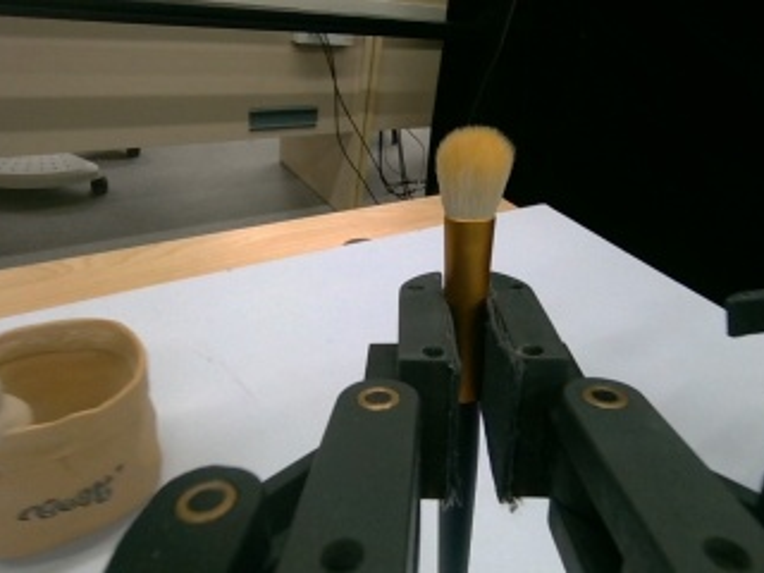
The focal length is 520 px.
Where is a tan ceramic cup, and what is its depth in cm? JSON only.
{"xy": [56, 440], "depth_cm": 19.9}
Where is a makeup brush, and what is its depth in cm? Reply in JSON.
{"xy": [469, 228], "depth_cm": 9.5}
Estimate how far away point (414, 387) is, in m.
0.08
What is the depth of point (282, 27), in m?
1.03
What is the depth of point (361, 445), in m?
0.06
